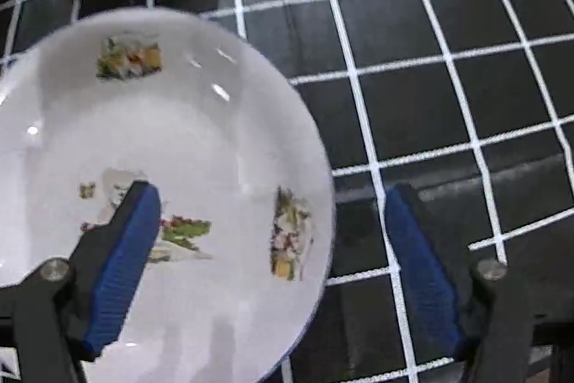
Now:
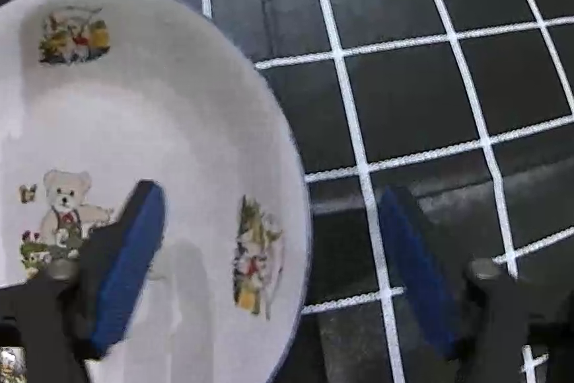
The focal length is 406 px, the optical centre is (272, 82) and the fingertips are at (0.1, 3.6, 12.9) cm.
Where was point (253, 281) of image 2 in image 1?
[288, 253]
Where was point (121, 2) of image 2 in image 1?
[173, 28]
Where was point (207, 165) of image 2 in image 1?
[248, 163]
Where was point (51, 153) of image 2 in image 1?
[109, 155]
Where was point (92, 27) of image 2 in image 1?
[147, 49]
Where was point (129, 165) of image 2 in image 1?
[181, 165]
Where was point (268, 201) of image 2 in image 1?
[300, 190]
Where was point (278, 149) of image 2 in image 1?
[309, 149]
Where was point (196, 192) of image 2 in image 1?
[237, 185]
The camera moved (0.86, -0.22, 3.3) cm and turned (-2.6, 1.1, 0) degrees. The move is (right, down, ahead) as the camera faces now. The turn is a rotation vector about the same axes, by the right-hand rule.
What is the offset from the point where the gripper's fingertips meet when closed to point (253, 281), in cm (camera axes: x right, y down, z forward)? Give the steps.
Same point in image 1: (288, 253)
Lens distortion: too large to triangulate
Depth by eye ≈ 11.0 cm
Right of the camera ≈ -0.5 cm
Down from the camera ≈ 5.9 cm
From the fingertips = (right, down, depth) − fingertips = (-0.5, 5.9, 11.0) − (0.1, 3.6, 12.9) = (-0.6, 2.3, -1.9) cm
If I closed now, would that point be between the fingertips? maybe
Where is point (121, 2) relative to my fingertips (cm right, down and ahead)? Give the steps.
Same point in image 1: (173, 28)
Lens distortion: too large to triangulate
Depth by eye ≈ 13.9 cm
Right of the camera ≈ -5.5 cm
Down from the camera ≈ -2.9 cm
From the fingertips = (right, down, depth) − fingertips = (-5.5, -2.9, 13.9) − (0.1, 3.6, 12.9) = (-5.6, -6.5, 1.0) cm
If I closed now, would that point be between the fingertips? no
